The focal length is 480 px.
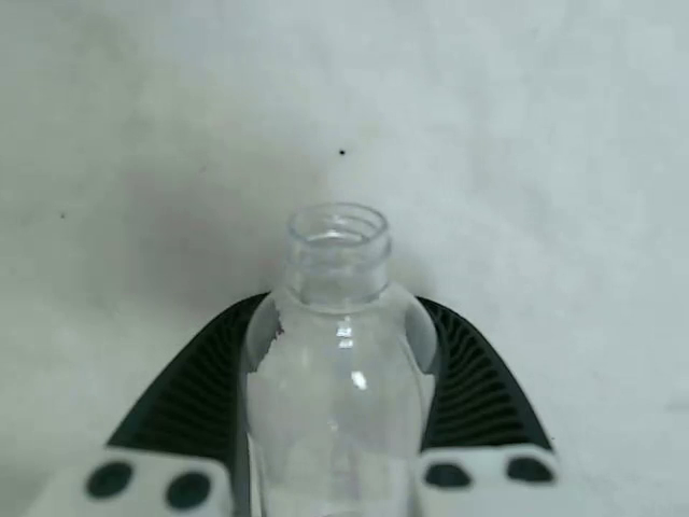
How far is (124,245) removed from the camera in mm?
120

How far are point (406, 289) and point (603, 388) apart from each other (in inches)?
2.44

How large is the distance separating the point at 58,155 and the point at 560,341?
12.9 cm

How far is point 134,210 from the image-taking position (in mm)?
115

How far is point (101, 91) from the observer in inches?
4.06

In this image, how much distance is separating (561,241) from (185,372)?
8.9 centimetres

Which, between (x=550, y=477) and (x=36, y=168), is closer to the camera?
(x=550, y=477)

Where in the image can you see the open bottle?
(339, 377)

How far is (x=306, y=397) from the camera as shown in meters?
0.127

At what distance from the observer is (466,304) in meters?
0.123

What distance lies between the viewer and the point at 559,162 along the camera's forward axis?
0.106 meters

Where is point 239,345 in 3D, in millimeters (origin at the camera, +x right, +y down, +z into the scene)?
(-26, 20, 110)

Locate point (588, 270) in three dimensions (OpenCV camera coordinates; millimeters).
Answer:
(57, 3, 117)

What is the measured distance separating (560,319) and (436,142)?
0.184 feet

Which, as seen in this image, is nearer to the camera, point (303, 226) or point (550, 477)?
point (550, 477)

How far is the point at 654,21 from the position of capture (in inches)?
3.72

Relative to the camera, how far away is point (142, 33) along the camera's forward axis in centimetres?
9.8
